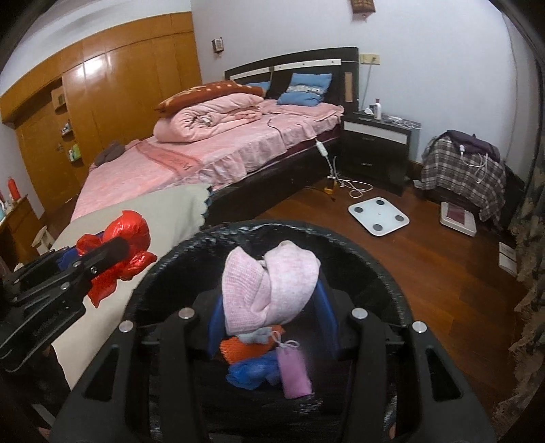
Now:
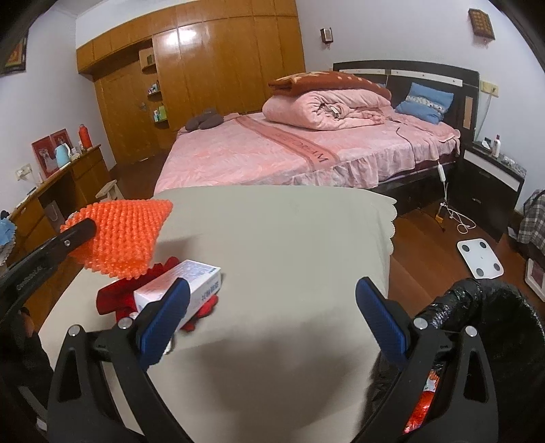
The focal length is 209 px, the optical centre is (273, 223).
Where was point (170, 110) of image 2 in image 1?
[82, 148]
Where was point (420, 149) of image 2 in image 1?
[291, 133]
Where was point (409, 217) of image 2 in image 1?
[295, 196]
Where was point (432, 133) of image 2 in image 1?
[308, 115]
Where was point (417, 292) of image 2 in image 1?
hidden
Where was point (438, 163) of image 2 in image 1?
[317, 140]
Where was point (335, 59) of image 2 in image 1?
[226, 67]
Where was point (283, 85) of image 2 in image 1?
[162, 108]
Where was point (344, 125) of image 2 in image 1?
[217, 131]
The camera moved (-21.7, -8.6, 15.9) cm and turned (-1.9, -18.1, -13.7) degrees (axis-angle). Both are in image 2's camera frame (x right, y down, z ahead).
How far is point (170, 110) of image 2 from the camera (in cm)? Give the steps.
Same point in image 1: (82, 148)
Lens distortion: too large to triangulate
Estimated depth ≈ 247.0 cm
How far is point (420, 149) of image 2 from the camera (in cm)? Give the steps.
Same point in image 1: (291, 133)
Lens distortion: too large to triangulate
Estimated depth ≈ 87.8 cm
